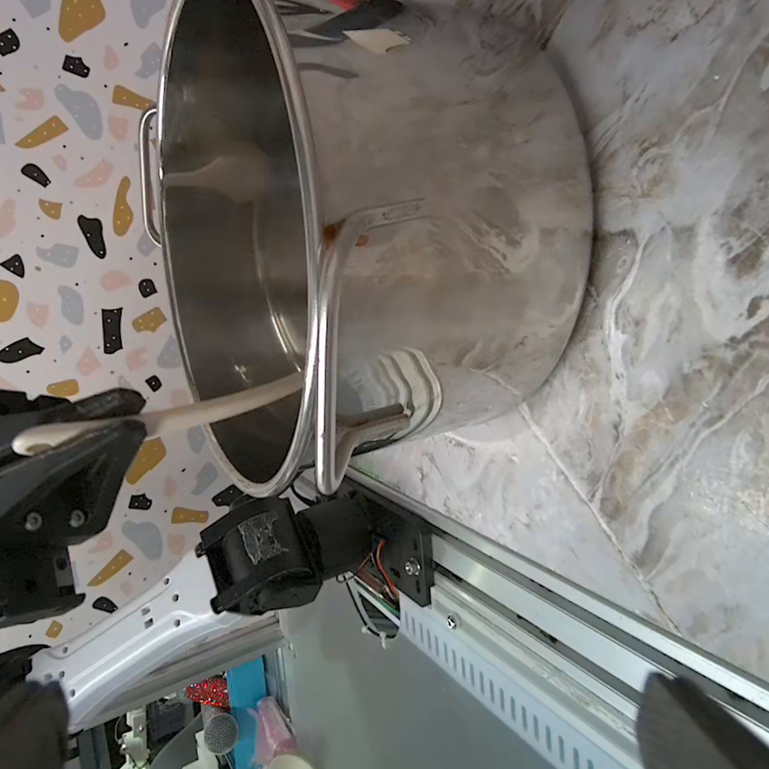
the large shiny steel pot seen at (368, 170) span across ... 210 millimeters
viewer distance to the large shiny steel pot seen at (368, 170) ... 239 millimeters
